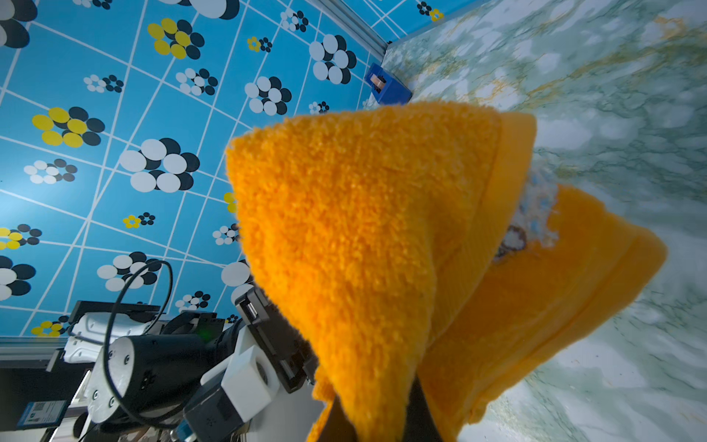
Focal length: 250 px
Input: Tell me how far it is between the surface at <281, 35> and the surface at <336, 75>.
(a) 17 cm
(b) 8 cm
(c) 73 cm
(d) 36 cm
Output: a
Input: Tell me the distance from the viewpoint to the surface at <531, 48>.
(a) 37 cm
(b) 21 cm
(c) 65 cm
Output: a
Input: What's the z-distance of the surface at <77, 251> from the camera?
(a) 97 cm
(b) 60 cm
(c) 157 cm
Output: b
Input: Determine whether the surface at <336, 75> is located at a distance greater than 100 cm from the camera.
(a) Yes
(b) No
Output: b
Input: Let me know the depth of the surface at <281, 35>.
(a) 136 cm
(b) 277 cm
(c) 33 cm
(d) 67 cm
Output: d
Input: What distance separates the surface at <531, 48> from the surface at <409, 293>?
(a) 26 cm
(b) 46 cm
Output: b
